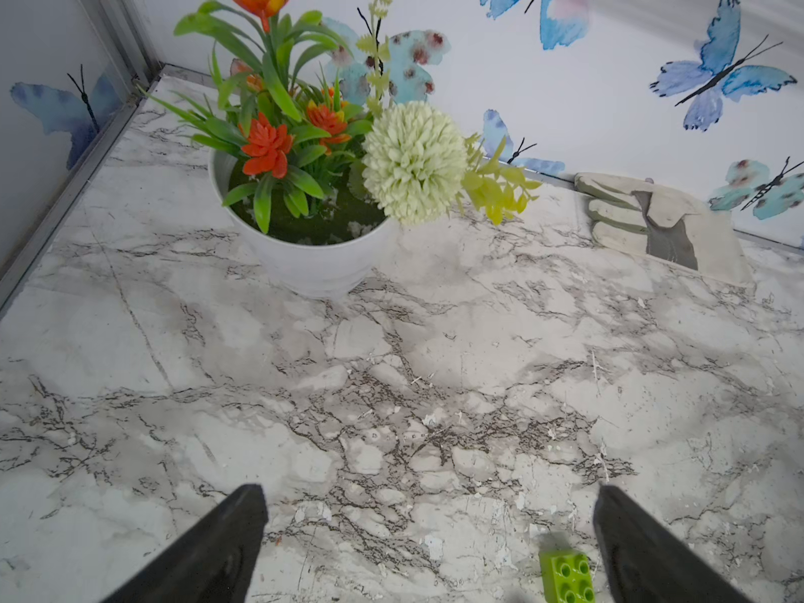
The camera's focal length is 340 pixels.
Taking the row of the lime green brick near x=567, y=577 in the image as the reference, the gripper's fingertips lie above it.
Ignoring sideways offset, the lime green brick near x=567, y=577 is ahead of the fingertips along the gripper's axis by 8.1 centimetres.
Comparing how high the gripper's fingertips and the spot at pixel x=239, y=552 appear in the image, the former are higher.
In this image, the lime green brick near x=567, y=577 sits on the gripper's right.
